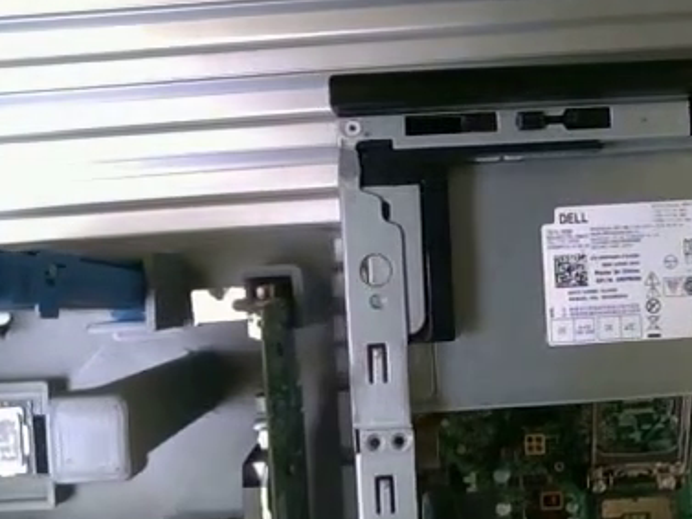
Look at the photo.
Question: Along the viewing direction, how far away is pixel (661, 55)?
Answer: roughly 0.366 m

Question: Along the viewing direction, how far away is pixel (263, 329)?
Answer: roughly 0.300 m

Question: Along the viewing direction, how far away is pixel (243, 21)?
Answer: roughly 0.386 m

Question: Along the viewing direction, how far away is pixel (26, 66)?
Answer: roughly 0.396 m

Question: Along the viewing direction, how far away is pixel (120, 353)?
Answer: roughly 0.379 m

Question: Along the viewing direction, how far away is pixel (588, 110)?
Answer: roughly 0.209 m

